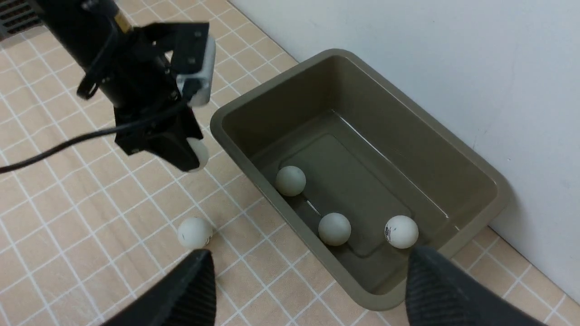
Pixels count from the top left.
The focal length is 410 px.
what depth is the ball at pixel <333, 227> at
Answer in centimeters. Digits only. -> 48.6
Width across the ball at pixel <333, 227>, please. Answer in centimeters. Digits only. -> 3.9
